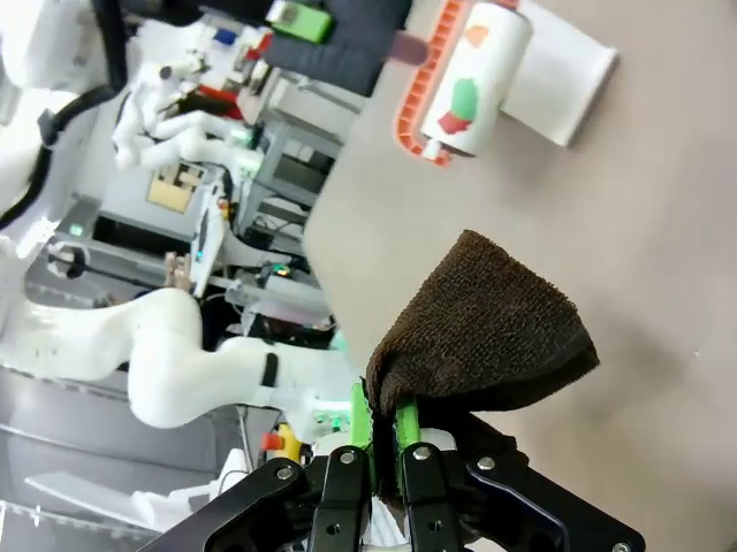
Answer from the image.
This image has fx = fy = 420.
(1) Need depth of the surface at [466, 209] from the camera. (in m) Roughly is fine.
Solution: Roughly 0.4 meters.
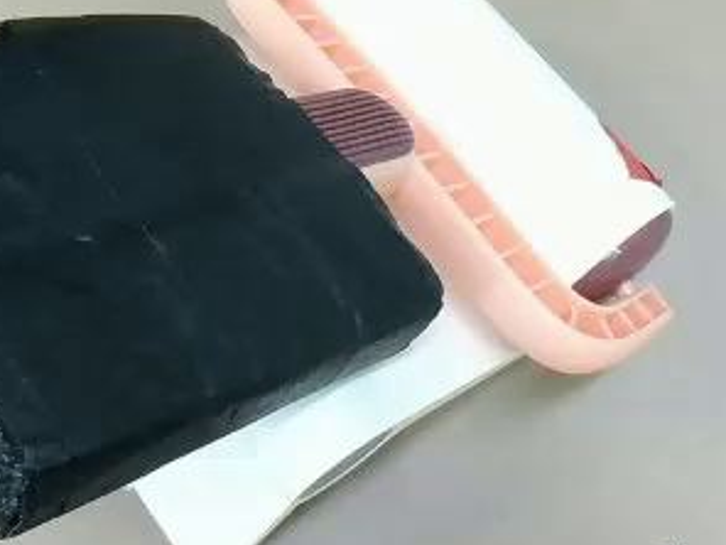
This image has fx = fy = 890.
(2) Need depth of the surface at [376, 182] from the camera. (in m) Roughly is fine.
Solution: Roughly 0.2 meters.
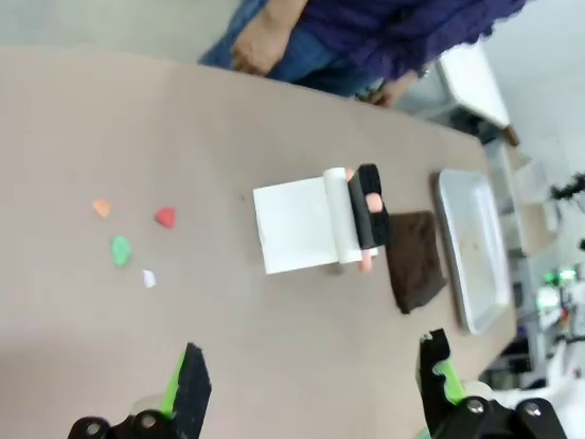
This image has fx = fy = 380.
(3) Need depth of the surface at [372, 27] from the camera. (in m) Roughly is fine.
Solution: Roughly 0.6 meters.
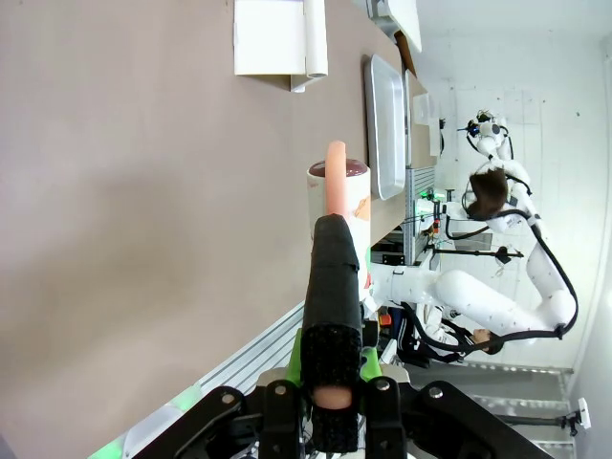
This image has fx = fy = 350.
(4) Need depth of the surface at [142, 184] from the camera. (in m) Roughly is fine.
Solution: Roughly 0.3 meters.
